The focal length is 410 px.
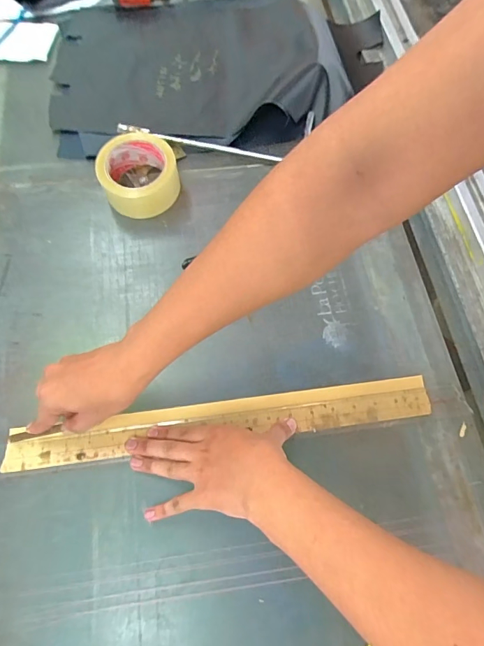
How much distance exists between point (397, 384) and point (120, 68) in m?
0.652

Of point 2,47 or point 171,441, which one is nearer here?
point 171,441

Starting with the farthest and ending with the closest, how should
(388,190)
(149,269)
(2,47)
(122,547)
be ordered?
1. (2,47)
2. (149,269)
3. (122,547)
4. (388,190)

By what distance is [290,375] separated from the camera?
19.64 inches

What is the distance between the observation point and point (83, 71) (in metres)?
0.678

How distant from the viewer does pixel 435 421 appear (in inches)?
18.85

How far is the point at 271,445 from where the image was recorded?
36.1cm

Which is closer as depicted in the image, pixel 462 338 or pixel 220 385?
pixel 220 385

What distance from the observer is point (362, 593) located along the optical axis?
23.8 centimetres

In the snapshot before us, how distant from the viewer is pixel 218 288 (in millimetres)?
310

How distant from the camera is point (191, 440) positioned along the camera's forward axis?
1.402 ft

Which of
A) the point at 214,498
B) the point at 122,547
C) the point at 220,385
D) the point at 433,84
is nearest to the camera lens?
the point at 433,84

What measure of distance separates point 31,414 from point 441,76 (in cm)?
48.0

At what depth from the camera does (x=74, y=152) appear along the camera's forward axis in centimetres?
61.3

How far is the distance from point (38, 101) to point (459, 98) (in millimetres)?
656

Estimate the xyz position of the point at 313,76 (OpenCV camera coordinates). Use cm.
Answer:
(10.7, -36.9, 63.1)

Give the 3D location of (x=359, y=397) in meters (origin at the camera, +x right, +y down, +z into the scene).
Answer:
(0.138, 0.088, 0.487)

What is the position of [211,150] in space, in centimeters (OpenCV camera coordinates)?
(-4.5, -25.7, 62.4)

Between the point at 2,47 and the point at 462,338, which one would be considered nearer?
the point at 462,338

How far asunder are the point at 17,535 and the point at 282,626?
275mm

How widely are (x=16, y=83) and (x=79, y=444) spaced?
0.585m

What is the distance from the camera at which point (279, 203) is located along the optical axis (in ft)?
0.883

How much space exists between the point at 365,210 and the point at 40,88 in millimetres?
629
